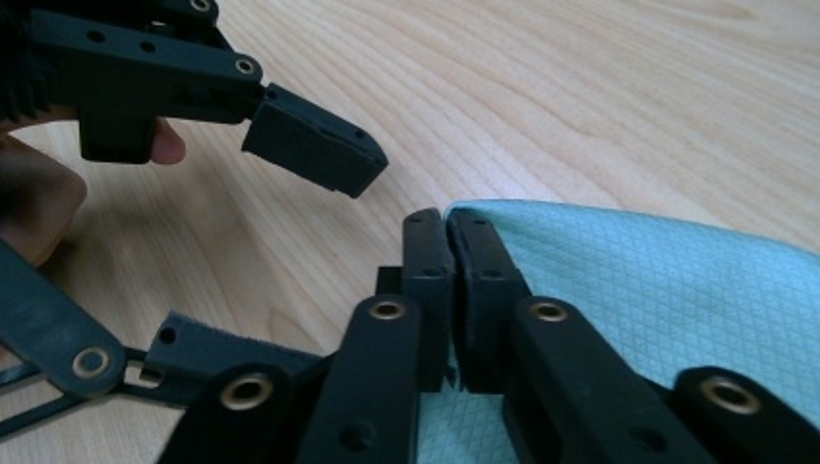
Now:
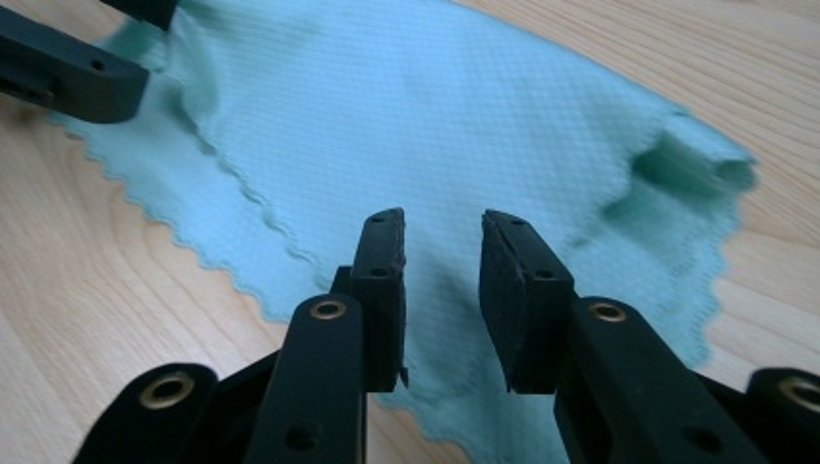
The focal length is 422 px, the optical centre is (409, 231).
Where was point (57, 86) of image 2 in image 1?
moved
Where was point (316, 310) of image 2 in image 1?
on the gripper
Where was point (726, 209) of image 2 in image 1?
out of view
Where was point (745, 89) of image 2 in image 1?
out of view
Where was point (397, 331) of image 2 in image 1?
on the gripper
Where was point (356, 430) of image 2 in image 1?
on the gripper
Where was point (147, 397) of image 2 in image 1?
on the gripper
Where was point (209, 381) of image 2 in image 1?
on the gripper
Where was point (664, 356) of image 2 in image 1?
on the gripper
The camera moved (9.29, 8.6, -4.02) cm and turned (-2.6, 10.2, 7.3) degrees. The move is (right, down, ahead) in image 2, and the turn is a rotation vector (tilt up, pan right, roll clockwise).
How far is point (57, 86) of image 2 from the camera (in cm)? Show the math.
In image 1: it moved, so can't triangulate
Estimated depth ≈ 10.9 cm
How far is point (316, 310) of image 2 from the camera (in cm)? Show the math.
In image 1: it moves with the camera, so can't triangulate
Estimated depth ≈ 7.0 cm
